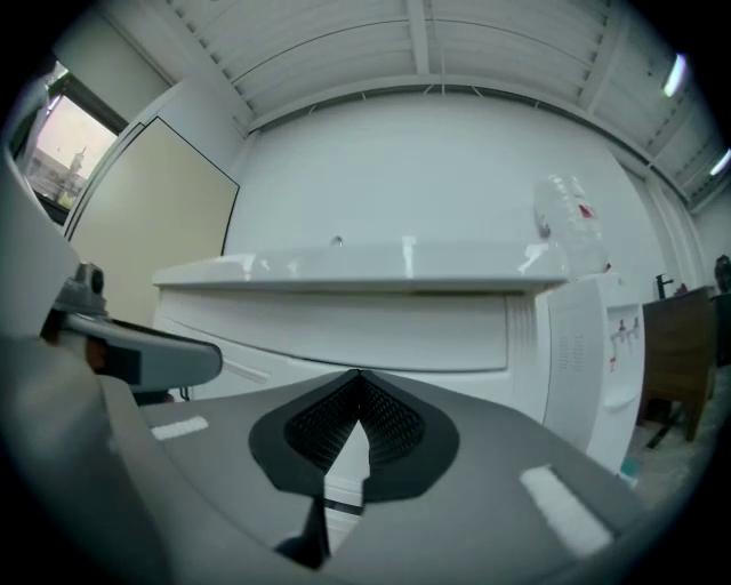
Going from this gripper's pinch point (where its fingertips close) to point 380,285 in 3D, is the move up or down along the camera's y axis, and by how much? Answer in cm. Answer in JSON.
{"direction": "up", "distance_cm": 5.9}

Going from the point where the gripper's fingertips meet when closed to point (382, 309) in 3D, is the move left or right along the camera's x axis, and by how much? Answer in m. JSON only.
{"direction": "right", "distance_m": 0.029}

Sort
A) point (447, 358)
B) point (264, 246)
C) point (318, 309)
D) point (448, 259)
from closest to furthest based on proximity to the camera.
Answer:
point (448, 259)
point (447, 358)
point (318, 309)
point (264, 246)

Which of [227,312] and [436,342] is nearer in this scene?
[436,342]

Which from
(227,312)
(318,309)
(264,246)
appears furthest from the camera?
(264,246)

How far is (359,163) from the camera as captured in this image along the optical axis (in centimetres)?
90.1

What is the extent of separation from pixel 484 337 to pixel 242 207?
5.183 feet

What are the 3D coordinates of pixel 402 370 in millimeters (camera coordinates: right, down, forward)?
(47, 103, 204)

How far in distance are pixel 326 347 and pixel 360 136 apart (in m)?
1.381

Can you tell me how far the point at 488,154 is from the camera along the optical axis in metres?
0.730

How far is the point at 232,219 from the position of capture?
3.571ft

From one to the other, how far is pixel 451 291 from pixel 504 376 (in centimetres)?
13.3

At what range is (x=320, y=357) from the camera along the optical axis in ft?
0.754

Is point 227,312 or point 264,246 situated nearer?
point 227,312

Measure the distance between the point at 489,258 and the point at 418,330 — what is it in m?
0.118

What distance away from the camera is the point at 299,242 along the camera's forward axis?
33.53 inches

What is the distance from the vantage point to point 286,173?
41.51 inches

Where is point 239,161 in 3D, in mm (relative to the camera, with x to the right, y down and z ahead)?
(-1315, -1336, 1311)

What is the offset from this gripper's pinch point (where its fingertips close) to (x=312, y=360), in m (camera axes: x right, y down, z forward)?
(-0.069, 0.049, 0.126)

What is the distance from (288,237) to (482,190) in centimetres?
104.4

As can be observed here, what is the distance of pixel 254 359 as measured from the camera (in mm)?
251

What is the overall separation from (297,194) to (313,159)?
339mm

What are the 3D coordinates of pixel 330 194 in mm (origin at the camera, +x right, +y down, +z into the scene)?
(-194, -531, 884)

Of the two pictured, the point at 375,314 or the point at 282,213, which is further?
the point at 282,213

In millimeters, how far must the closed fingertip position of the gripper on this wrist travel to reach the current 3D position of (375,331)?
117

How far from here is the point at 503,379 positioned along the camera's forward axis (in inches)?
6.79

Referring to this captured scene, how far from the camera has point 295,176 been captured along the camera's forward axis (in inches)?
39.92
